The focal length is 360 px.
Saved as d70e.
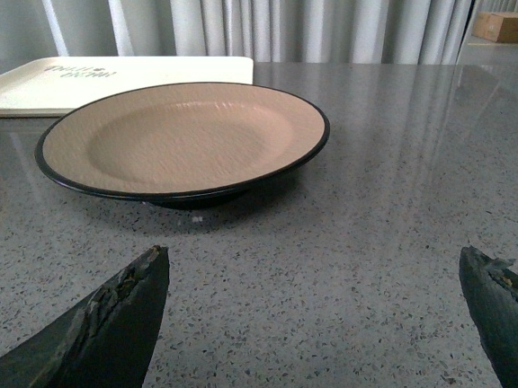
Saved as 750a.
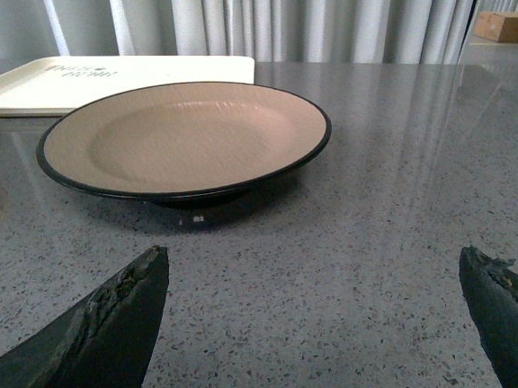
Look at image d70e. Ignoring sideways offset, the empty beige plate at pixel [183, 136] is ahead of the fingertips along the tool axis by 22.8 cm.
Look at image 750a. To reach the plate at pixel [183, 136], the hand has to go left.
